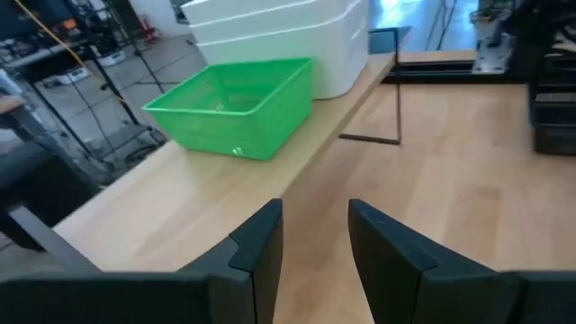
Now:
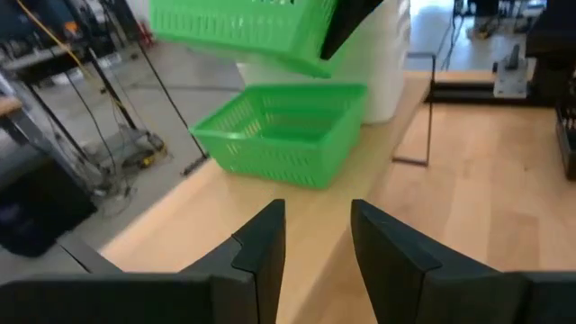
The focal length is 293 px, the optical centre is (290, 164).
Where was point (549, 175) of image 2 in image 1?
[518, 150]
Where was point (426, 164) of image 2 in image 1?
[398, 142]
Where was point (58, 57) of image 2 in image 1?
[57, 55]
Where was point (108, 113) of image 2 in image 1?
[110, 110]
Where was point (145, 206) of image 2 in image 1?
hidden
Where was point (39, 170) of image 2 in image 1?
[43, 166]
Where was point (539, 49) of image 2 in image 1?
[517, 24]
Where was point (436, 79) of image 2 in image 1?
[419, 61]
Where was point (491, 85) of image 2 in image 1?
[472, 62]
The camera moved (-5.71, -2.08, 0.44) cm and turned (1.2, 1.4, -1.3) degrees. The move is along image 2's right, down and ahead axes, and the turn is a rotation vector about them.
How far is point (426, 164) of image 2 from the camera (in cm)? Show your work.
Match in image 1: (398, 142)
Lens distortion: small
Without the rotation = (398, 142) rotated by (-1.2, -1.4, 1.3) degrees = (390, 151)
Disparity in x = 390 - 426 = -36 px
Pixels from centre = 390 - 290 = 100 px
Depth = (focal length × move right - pixels from centre × move ahead) / disparity = (293 × (-5.71) - 100 × 0.44) / (-36) = (-1673.03 - 44) / (-36) = -1717.03 / (-36) = 47.7 cm
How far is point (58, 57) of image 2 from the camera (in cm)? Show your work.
Match in image 1: (57, 55)
Lens distortion: small
Without the rotation = (57, 55) rotated by (-1.2, -1.4, 1.3) degrees = (49, 54)
Disparity in x = 49 - 58 = -9 px, too small to triangulate
Estimated depth ≈ 211.1 cm
